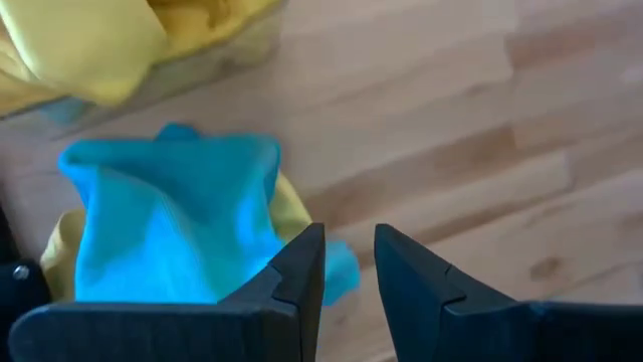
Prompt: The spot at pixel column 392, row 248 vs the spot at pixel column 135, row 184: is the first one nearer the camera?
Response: yes

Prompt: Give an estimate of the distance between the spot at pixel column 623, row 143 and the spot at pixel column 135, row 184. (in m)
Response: about 0.461 m

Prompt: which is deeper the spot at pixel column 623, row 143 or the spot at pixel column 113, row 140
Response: the spot at pixel column 623, row 143

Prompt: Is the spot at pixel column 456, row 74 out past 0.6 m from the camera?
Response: no

